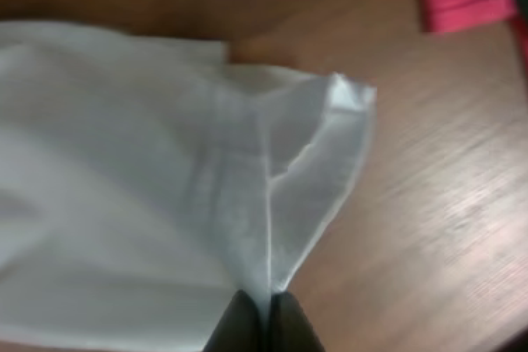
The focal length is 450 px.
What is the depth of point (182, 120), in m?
0.276
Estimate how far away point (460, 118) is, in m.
0.329
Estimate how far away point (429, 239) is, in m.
0.339
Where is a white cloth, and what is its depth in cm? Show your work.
Position in the image: (84, 178)
Edges: (88, 348), (96, 28)
Apparent span = √((96 - 88)² + (348 - 28)²) = 320 px
True span ≈ 19.8 cm
Distance = focal length · true span / apparent span = 450 · 19.8 / 320 = 27.8 cm
